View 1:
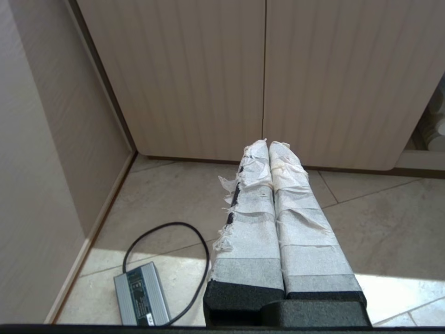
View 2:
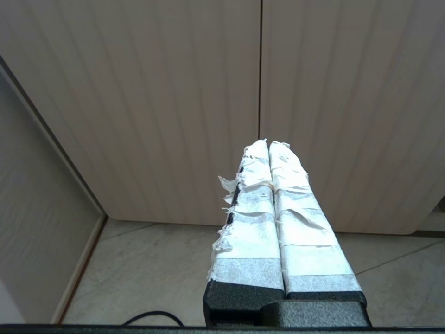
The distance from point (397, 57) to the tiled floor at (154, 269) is 75.9 centimetres.
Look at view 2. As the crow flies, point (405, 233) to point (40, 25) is 91.8 centimetres.
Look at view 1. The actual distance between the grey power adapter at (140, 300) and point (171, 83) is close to 56.0 centimetres.
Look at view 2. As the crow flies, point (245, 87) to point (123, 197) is 47.6 centimetres.
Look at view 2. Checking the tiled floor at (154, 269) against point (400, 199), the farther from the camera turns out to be the tiled floor at (154, 269).
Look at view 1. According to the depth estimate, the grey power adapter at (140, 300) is 74.3 centimetres from the camera.
